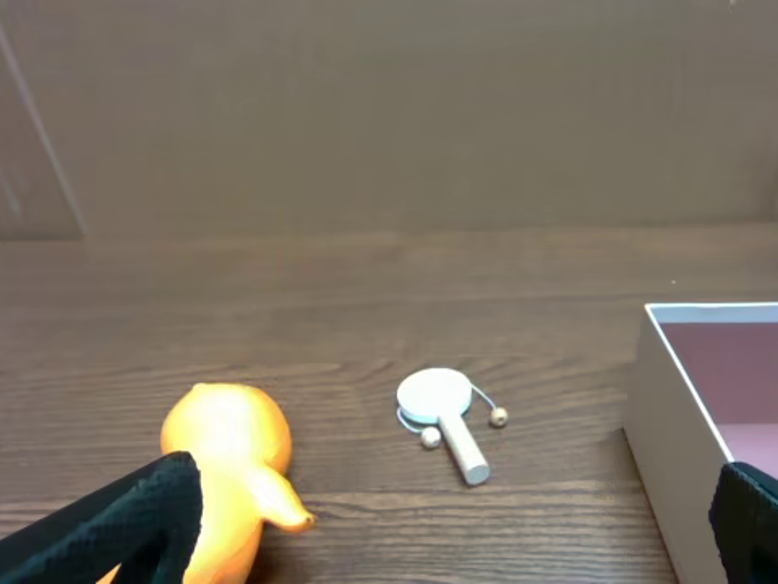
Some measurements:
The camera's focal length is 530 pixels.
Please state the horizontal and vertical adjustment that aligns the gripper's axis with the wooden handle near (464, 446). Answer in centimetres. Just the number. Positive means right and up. [0.1, -14.1]
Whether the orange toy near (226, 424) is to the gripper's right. No.
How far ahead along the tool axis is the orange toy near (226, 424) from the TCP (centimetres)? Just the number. 13.7
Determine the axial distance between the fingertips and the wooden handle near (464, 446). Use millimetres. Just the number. 164
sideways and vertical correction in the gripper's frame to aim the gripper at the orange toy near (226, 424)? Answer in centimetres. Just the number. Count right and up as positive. [-11.9, -10.2]
